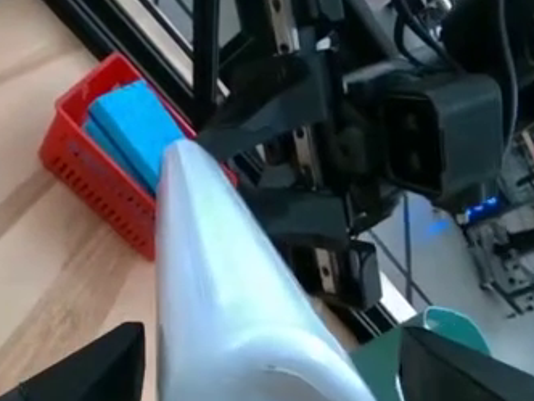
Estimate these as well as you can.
With 20 cm more along my pointing direction, would I still be short of the red basket at (74, 158)?
A: Yes B: No
A
Based on this wrist cam shot, is the red basket at (74, 158) left of where the TCP is now?
A: Yes B: No
A
